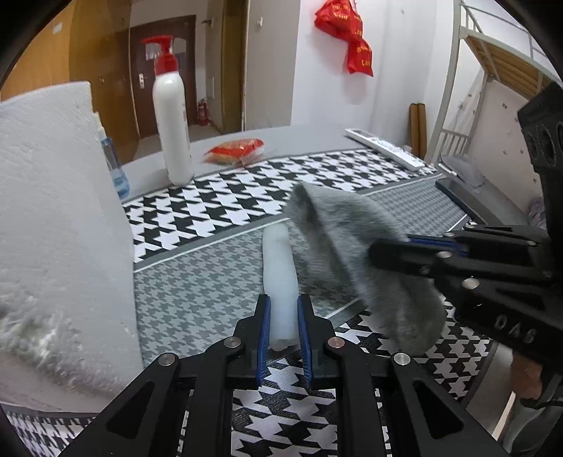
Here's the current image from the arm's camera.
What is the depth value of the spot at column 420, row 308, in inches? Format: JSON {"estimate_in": 4}
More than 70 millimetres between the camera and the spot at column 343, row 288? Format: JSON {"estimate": true}
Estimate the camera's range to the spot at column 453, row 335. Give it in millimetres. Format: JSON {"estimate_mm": 127}
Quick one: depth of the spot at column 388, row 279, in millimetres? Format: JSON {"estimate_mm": 125}
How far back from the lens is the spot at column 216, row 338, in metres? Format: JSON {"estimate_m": 0.13}
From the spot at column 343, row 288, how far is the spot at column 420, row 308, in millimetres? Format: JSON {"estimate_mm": 63}
